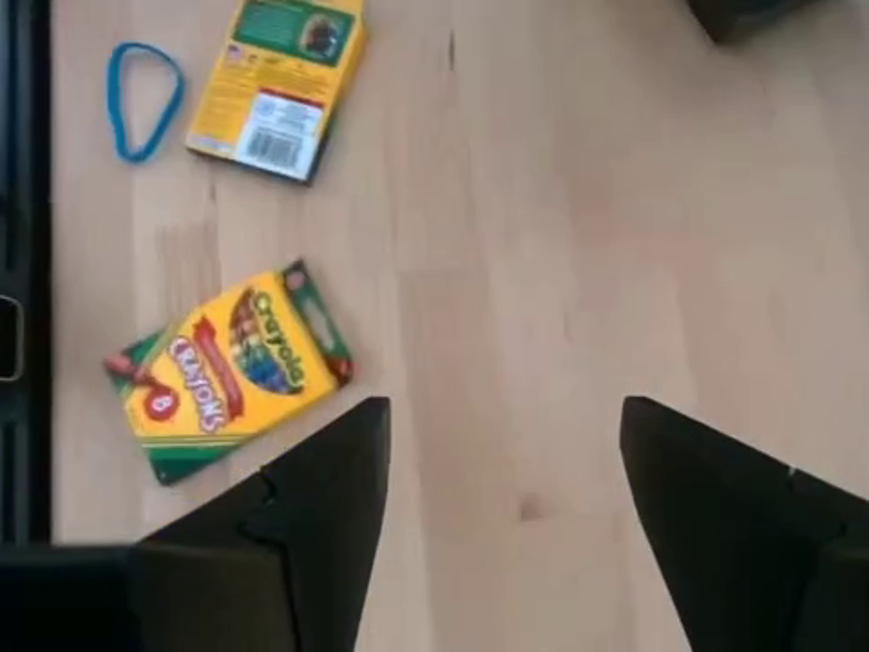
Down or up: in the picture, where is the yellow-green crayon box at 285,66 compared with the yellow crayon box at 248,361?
up
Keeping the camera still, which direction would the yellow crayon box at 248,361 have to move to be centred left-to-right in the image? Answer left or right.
right
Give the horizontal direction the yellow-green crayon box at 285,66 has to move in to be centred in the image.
right
